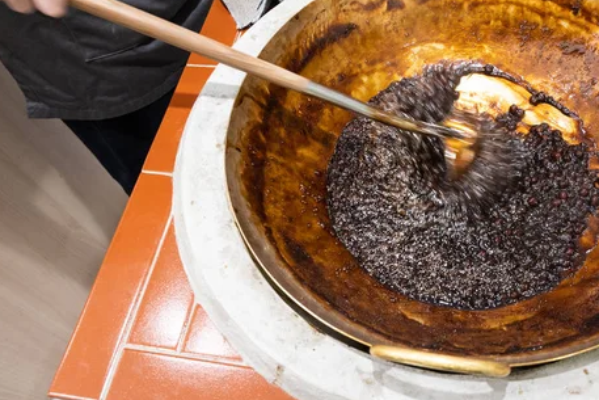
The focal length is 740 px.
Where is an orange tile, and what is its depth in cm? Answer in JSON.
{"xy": [115, 290], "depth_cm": 92.6}
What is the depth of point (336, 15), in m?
0.976
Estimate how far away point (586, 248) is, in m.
0.892
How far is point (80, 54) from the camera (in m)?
1.107
